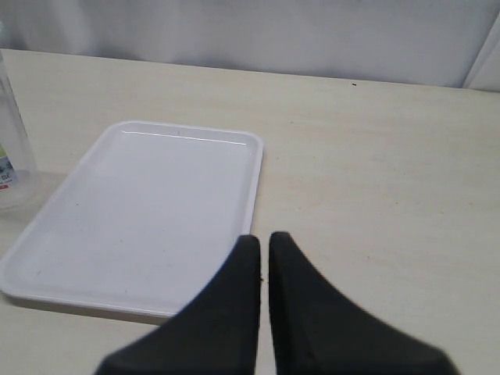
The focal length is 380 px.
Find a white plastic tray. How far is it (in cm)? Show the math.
Location: (151, 211)
Endpoints: (46, 204), (249, 230)
Size in the image = √((249 − 46)² + (230 − 204)²) = 205 px
Real size ≈ 20.7 cm
Distance = focal length × real size / size in the image = 380 × 20.7 / 205 = 38.4 cm
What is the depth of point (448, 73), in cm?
65.6
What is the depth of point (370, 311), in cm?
32.2
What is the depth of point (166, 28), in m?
0.677
